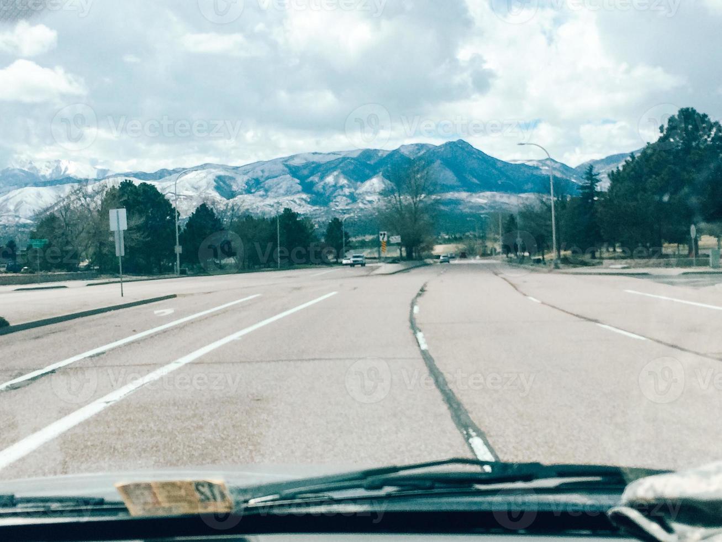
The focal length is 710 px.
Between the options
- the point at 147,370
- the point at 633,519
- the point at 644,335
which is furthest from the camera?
the point at 644,335

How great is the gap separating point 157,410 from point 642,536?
5679 millimetres

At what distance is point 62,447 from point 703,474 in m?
5.08

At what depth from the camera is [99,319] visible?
18469mm

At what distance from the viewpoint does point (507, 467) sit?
3.43m

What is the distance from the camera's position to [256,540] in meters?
2.83

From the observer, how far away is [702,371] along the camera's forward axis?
29.9ft

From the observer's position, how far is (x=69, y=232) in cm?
7000

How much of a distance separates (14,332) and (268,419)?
38.6 ft

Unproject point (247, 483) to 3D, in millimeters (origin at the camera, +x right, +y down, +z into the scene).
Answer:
(-544, 1018, 3410)

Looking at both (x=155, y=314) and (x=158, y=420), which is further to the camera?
(x=155, y=314)

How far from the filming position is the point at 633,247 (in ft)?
224

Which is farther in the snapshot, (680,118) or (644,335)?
(680,118)

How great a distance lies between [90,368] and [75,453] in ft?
16.1

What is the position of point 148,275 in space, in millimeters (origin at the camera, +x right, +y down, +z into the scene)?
(-19476, 430, 65000)

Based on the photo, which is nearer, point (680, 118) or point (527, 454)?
point (527, 454)

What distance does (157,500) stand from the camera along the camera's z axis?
2924 millimetres

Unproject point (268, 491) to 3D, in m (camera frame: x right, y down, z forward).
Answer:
(-0.41, 0.98, 3.15)

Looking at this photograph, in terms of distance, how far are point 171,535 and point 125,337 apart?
11845 mm

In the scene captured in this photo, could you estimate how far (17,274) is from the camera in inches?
2084

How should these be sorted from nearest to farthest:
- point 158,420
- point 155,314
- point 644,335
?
point 158,420 → point 644,335 → point 155,314

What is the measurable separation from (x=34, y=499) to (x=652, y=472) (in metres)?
2.87

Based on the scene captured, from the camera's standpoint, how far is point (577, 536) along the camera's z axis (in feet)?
9.12
